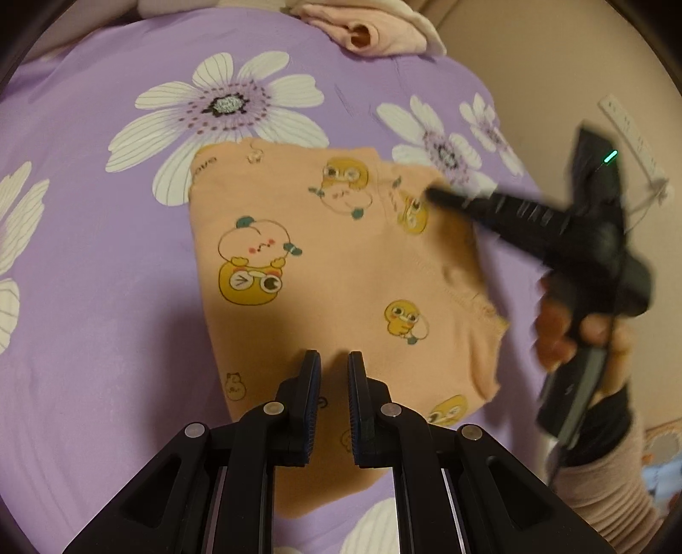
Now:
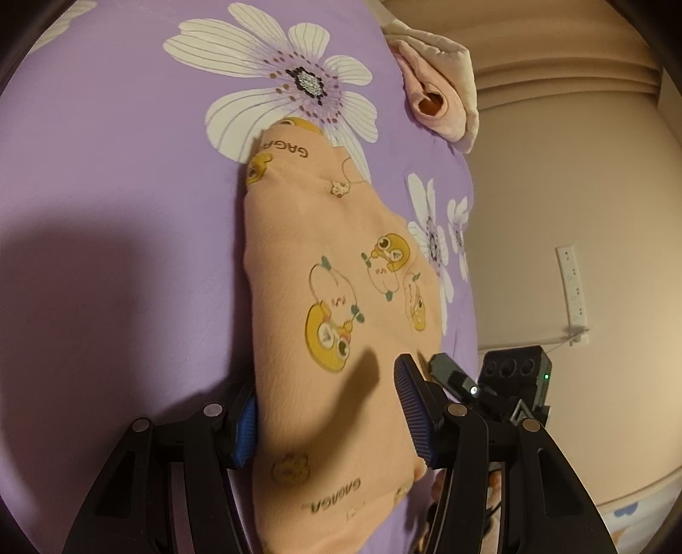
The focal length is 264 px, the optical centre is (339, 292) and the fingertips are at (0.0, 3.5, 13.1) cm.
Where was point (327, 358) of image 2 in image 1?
[246, 297]
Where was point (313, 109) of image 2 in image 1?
[238, 121]
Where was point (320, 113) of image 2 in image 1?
[246, 120]
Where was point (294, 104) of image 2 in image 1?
[217, 131]
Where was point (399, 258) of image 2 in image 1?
[358, 175]
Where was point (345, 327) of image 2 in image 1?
[273, 265]
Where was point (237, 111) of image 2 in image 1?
[173, 170]
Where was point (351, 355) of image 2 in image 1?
[286, 285]
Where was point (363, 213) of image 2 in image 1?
[291, 162]
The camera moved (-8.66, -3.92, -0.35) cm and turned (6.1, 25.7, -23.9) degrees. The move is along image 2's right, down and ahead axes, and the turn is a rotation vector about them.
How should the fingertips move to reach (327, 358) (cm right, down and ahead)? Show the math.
Same point in image 1: (246, 297)
Lens distortion: small
Without the rotation = (246, 297) rotated by (-6.1, -25.7, 23.9) degrees = (81, 250)
Disparity in x = 81 - 327 = -246 px
Pixels from centre = 81 - 339 = -258 px
Depth = (focal length * move right - pixels from centre * move ahead) / disparity = (264 * (-8.66) - (-258) * (-0.35)) / (-246) = (-2286.24 - 90.3) / (-246) = -2376.54 / (-246) = 9.7 cm
Right of the camera = (x - centre x) * depth / focal length = (327 - 339) * 9.7 / 264 = -0.4 cm
Down from the camera = (y - centre y) * depth / focal length = (358 - 292) * 9.7 / 264 = 2.4 cm
Offset = (right, down, depth) - fingertips = (-0.4, 2.4, 9.7) - (0.0, 3.5, 13.1) = (-0.4, -1.1, -3.4) cm
Between the fingers? no
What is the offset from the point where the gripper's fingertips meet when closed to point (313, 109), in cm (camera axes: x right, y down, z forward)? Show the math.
Same point in image 1: (238, 121)
Lens distortion: large, but it has little effect on this depth
Without the rotation = (238, 121) rotated by (-6.1, -25.7, 23.9) degrees = (182, 67)
Disparity in x = 182 - 313 = -131 px
Pixels from centre = 182 - 339 = -157 px
Depth = (focal length * move right - pixels from centre * move ahead) / disparity = (264 * (-8.66) - (-157) * (-0.35)) / (-131) = (-2286.24 - 54.95) / (-131) = -2341.19 / (-131) = 17.9 cm
Right of the camera ≈ -2.1 cm
Down from the camera ≈ -15.2 cm
Offset = (right, down, depth) - fingertips = (-2.1, -15.2, 17.9) - (0.0, 3.5, 13.1) = (-2.1, -18.7, 4.8) cm
Between the fingers? no
